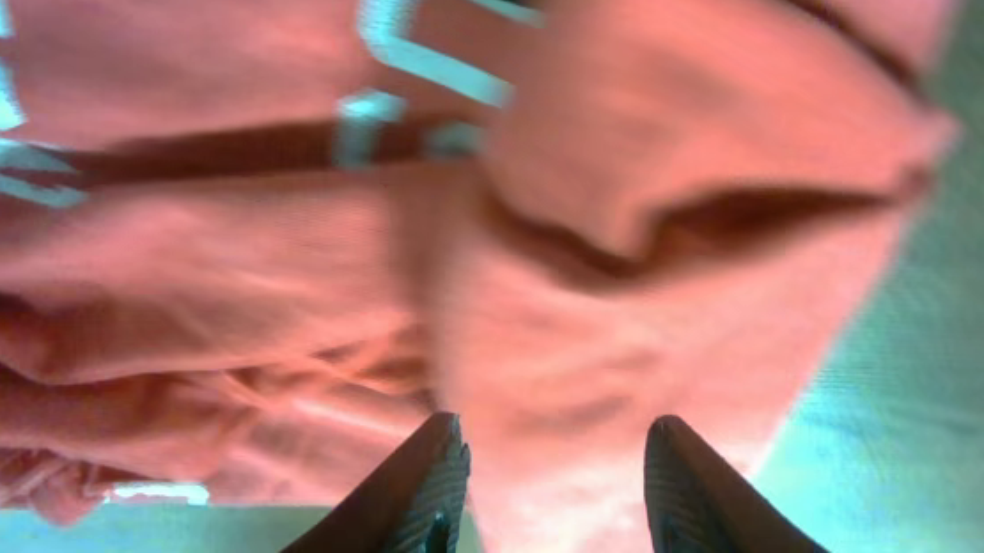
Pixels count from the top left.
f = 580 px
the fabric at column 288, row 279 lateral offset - Left 7.7 cm.
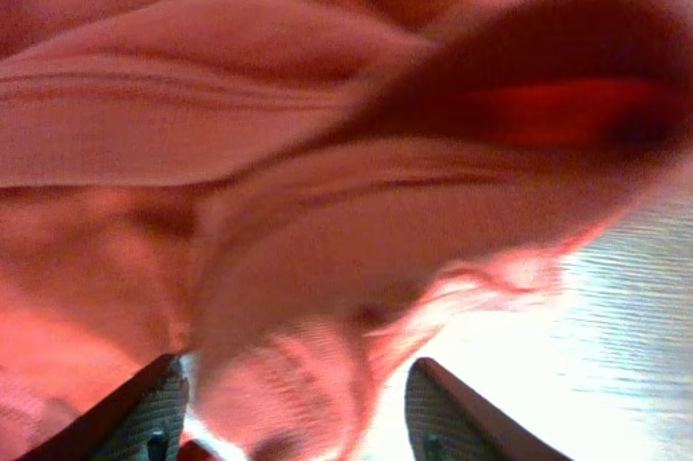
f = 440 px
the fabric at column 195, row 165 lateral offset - Left 3.1 cm.
